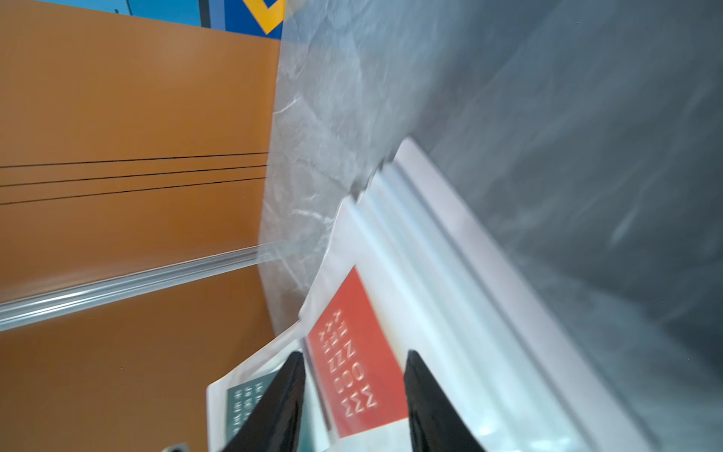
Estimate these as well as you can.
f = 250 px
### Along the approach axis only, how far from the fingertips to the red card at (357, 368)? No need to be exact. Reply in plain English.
Projected onto the approach axis, the distance from the fingertips to the red card at (357, 368) comes to 0.07 meters.

